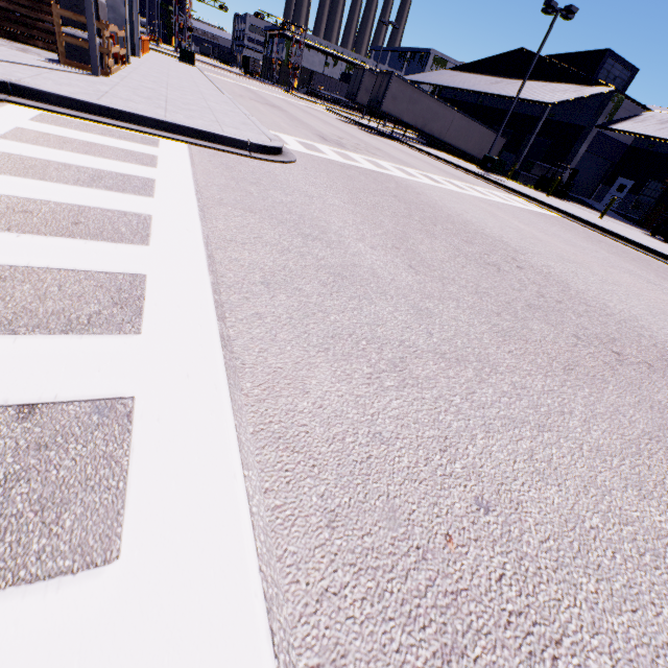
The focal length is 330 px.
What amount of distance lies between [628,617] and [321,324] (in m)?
2.57

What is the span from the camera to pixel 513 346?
3727mm

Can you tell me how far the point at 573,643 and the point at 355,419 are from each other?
1.44 meters

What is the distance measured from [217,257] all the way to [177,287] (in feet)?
2.48

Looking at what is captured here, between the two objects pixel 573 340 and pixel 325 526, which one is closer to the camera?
pixel 325 526

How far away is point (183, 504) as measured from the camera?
152cm

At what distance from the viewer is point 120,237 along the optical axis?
3.26 m

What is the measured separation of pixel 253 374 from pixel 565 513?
217cm

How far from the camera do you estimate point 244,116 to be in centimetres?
1166

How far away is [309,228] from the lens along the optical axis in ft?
16.4

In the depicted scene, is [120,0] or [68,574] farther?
[120,0]

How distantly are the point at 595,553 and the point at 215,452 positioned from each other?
7.26ft

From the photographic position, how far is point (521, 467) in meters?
2.29

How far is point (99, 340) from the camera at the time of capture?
7.06 feet

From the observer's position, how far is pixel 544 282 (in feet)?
20.3

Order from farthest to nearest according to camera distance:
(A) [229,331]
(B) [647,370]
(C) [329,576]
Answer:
1. (B) [647,370]
2. (A) [229,331]
3. (C) [329,576]

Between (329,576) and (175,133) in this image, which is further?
(175,133)

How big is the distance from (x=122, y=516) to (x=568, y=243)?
42.3 ft

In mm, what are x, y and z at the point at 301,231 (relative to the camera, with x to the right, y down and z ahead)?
(-472, -1477, 4797)

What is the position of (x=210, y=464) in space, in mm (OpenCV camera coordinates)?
(-630, 667, 1700)

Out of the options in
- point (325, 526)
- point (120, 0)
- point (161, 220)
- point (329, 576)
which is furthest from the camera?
point (120, 0)

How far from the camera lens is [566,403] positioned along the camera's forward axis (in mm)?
3084

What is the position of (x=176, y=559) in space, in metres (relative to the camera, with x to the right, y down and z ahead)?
(-0.64, 0.91, 1.35)
